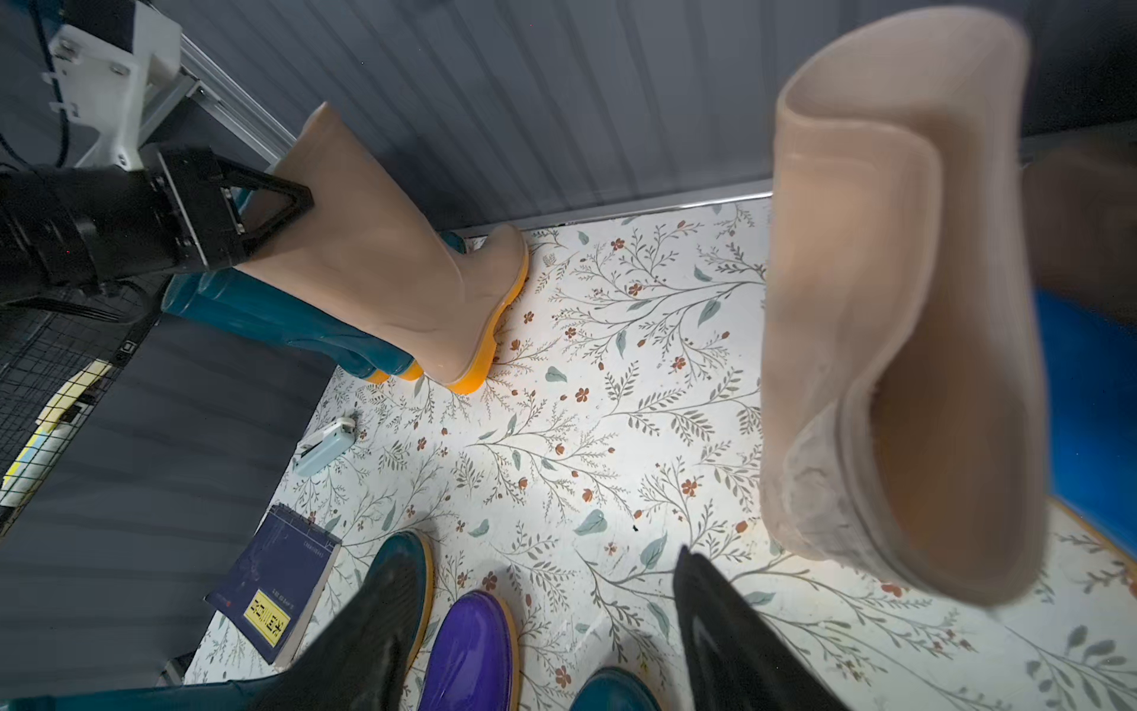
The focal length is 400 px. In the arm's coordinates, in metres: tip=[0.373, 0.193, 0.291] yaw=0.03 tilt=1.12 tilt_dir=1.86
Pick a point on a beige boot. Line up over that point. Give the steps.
Beige boot: pixel (914, 179)
Spot straight below the gripper: (726, 620)
Error right in the picture ≈ 0.108 m
Error up in the picture ≈ 0.091 m
Picture right, in the arm's axes = (cos(yaw), sin(yaw)) = (cos(0.03), sin(0.03)) = (1.000, 0.030)
Picture up, in the arm's axes = (-sin(yaw), cos(yaw)) = (-0.030, 1.000)
Move = error right × picture right + error up × picture up = 0.108 × (1.000, 0.030) + 0.091 × (-0.030, 1.000) = (0.105, 0.094) m
New position = tip + move = (0.373, 0.193) + (0.105, 0.094) = (0.478, 0.287) m
Length of the move = √(0.105² + 0.094²) = 0.141 m
Lined up before moving (within 0.02 m)? 0.141 ≥ 0.02, so no
